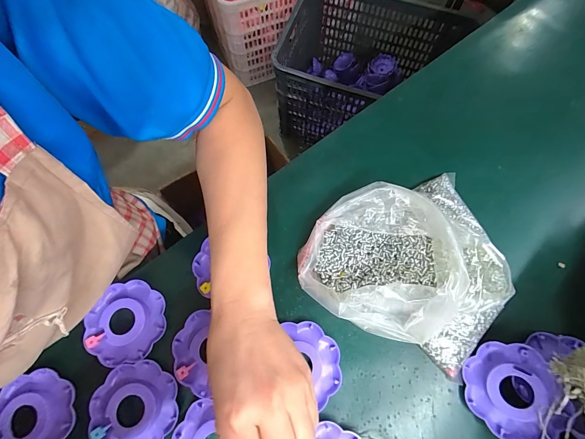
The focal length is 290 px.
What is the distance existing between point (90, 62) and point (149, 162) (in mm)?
1181

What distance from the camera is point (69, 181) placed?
216 millimetres

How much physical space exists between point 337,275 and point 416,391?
0.141 meters

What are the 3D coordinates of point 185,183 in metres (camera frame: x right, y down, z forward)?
(-0.327, -0.109, 0.897)

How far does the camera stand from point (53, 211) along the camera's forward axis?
0.203m

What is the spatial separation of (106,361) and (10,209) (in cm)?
20.5

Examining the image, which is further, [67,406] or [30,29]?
[67,406]

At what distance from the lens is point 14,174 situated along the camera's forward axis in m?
0.176

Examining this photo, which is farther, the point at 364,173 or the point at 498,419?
the point at 364,173

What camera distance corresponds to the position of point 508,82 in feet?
1.454

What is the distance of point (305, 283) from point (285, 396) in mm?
126

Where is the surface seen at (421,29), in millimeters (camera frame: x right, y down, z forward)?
(462, -680, 1053)

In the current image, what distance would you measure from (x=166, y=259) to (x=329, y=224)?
20.4 centimetres

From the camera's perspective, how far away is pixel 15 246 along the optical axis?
0.180m

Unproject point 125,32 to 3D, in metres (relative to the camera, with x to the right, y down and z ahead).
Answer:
(-0.112, -0.125, 0.196)

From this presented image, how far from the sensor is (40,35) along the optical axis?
0.163 m

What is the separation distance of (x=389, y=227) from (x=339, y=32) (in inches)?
44.62

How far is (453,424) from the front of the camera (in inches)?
11.66

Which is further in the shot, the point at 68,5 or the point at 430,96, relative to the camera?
the point at 430,96

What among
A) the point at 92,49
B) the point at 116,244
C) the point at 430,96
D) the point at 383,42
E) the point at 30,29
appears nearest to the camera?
the point at 30,29

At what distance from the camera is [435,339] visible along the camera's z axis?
12.23 inches

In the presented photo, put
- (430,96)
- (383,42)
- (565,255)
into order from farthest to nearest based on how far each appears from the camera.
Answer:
(383,42) > (430,96) > (565,255)

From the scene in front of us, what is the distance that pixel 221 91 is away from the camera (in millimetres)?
277
